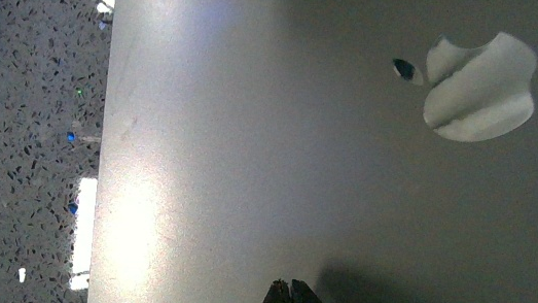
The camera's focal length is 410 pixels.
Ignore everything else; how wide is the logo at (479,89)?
To fit around the logo at (479,89), the fingers should spread 0.025 meters.

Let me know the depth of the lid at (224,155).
The lid at (224,155) sits 0.115 meters from the camera.

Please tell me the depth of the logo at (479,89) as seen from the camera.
In camera coordinates, the logo at (479,89) has a depth of 0.107 meters.

